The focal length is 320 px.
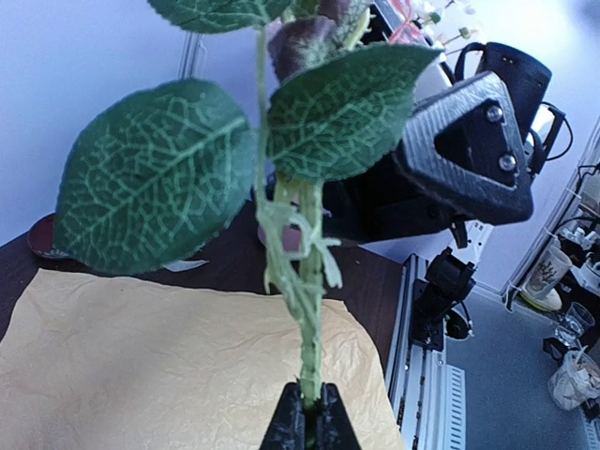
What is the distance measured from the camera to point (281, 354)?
0.418 m

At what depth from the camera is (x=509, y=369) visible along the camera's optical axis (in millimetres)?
497

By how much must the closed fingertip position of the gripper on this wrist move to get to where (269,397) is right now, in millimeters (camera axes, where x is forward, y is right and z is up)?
(267, -50, -152)

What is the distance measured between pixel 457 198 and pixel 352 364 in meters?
0.372

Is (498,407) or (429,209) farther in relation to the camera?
(498,407)

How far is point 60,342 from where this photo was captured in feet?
1.040

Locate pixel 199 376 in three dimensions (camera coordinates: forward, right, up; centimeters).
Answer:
(35.9, -13.9, -18.1)

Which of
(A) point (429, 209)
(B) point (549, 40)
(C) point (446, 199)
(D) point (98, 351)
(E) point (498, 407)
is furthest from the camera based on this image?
(B) point (549, 40)

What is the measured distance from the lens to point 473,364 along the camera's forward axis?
49.7cm

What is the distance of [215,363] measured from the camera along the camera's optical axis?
38.4 cm

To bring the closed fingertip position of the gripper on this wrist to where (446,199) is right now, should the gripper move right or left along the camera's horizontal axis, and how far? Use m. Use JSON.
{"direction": "right", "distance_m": 0.043}

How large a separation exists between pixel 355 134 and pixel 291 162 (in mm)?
17

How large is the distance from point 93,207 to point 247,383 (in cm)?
37.0

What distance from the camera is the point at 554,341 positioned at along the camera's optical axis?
0.570 m

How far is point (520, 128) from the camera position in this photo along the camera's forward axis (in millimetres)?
174

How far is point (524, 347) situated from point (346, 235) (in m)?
0.657

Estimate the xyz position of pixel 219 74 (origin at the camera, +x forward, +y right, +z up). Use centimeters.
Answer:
(73.4, -23.1, 41.8)

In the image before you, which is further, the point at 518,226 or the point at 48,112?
the point at 518,226

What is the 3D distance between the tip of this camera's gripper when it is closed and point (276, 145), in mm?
77

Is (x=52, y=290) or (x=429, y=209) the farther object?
(x=52, y=290)

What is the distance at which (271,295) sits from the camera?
1.712 ft

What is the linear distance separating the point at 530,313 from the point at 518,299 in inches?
2.03

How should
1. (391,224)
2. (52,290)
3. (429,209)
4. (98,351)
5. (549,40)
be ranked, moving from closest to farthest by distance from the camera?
1. (429,209)
2. (391,224)
3. (98,351)
4. (52,290)
5. (549,40)

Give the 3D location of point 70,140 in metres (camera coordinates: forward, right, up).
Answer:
(0.500, -0.484, 0.192)

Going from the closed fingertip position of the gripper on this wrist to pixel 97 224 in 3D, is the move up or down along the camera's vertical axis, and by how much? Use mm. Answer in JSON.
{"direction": "up", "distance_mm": 55}

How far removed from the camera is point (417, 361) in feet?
1.569
